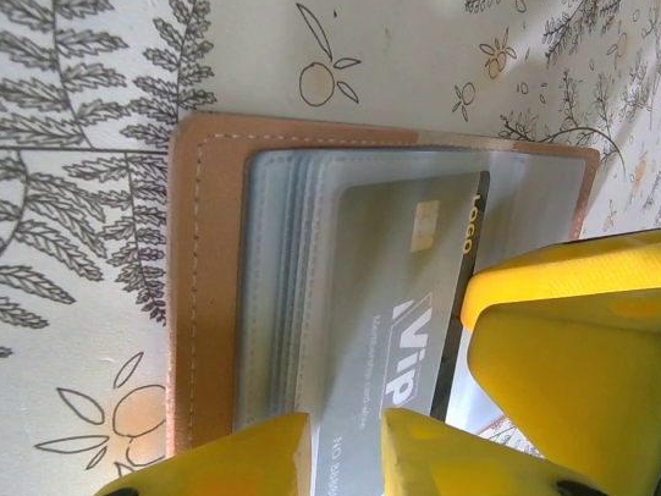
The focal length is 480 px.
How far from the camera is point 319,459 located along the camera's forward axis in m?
0.103

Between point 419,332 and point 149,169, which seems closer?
point 149,169

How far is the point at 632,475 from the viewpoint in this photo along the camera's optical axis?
0.236 ft

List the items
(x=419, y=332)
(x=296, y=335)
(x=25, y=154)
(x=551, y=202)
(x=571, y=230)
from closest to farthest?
(x=25, y=154) < (x=296, y=335) < (x=419, y=332) < (x=551, y=202) < (x=571, y=230)

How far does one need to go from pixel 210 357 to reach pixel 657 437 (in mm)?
73

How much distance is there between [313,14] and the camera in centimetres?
8.5

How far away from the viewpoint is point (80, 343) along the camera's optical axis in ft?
0.238

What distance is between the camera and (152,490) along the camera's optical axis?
63mm

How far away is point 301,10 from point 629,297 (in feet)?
0.259

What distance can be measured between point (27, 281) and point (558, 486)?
0.076 metres

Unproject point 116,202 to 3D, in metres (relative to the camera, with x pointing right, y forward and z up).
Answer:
(-0.032, 0.071, 0.007)

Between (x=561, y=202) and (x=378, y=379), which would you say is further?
(x=561, y=202)

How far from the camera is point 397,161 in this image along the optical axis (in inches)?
3.59

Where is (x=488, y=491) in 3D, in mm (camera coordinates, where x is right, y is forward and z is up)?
(24, 70, -37)

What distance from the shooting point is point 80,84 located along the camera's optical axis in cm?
6.3

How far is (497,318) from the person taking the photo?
3.62 inches

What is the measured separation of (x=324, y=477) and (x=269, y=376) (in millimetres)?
34
